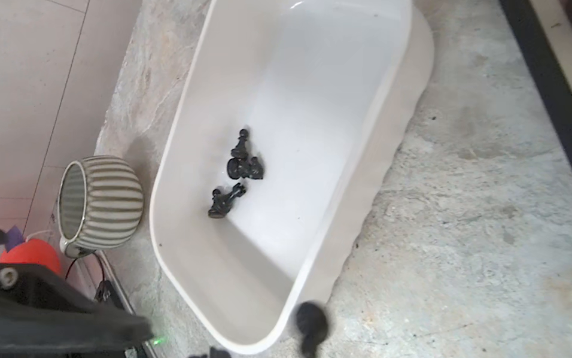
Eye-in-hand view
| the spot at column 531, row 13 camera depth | 223mm |
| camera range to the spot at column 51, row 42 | 500mm |
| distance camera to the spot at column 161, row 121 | 449mm |
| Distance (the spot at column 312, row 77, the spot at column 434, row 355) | 187mm |
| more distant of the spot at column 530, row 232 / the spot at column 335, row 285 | The spot at column 335, row 285 |
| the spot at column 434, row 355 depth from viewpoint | 261mm |
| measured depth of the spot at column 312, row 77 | 318mm |
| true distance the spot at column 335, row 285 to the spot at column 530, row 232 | 120mm |
